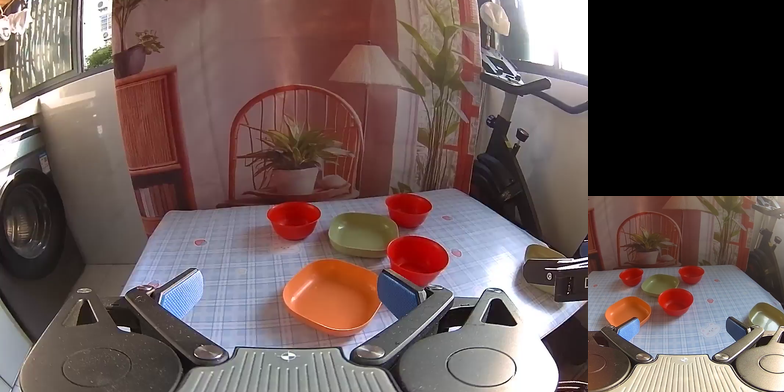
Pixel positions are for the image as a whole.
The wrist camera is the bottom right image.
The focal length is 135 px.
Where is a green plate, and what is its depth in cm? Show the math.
Pixel: (660, 284)
Endpoints: (644, 291), (674, 276)
Span in pixels = sqrt((674 - 644)^2 + (291 - 276)^2) = 34 px
Physical span: about 15.0 cm
Distance from the camera = focal length * physical span / span in pixels = 135 * 15.0 / 34 = 59.6 cm
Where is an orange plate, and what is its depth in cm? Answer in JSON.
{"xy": [627, 311], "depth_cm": 44.2}
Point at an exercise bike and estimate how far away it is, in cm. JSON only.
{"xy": [772, 246], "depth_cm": 75.9}
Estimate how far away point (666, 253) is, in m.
0.843
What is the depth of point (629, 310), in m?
0.446
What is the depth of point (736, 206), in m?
0.696
